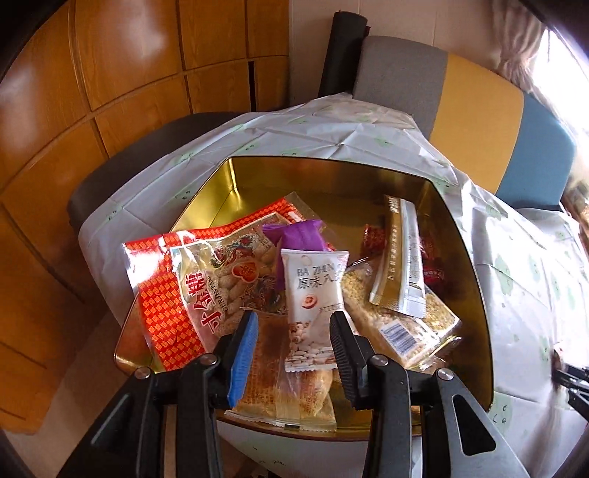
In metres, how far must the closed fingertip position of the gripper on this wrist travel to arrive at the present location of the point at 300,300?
0.018

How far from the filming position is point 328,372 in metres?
0.134

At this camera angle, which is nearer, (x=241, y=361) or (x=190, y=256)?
(x=241, y=361)

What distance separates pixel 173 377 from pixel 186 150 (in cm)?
47.9

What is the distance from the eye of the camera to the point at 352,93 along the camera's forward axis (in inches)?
31.39

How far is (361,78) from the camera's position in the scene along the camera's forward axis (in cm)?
72.5

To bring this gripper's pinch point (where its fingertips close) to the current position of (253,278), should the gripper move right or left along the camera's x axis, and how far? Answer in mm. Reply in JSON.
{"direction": "left", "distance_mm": 34}

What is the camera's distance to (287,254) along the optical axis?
0.170m

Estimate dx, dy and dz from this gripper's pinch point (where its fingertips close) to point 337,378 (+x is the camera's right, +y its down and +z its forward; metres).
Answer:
(0.032, 0.052, 0.012)

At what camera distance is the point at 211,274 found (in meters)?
0.206

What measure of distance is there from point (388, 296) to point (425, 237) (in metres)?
0.116

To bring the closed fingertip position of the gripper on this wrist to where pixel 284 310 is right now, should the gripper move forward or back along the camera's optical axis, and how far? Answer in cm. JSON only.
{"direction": "forward", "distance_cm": 5.2}

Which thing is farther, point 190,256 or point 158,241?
point 190,256

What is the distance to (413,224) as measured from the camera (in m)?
0.215

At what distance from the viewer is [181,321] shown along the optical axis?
0.177 metres

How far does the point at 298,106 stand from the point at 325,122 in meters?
0.212

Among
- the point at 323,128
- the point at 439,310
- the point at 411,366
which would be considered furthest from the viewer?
the point at 323,128

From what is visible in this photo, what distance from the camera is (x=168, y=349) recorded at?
15.8 cm

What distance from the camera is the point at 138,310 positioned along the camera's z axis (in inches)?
5.74

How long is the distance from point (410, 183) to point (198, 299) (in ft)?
0.932

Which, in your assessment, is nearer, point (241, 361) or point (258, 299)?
point (241, 361)

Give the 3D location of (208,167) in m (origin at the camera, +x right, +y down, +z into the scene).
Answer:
(-0.149, -0.158, 0.358)

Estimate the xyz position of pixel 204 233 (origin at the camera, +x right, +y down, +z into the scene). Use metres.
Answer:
(-0.090, -0.024, 0.218)

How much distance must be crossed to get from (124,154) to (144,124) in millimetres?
188

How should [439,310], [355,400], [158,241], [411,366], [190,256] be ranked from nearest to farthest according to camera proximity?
[355,400]
[411,366]
[439,310]
[158,241]
[190,256]

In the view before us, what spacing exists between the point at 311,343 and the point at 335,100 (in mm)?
852

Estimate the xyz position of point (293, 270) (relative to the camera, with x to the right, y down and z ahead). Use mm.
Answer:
(1, 9, 160)
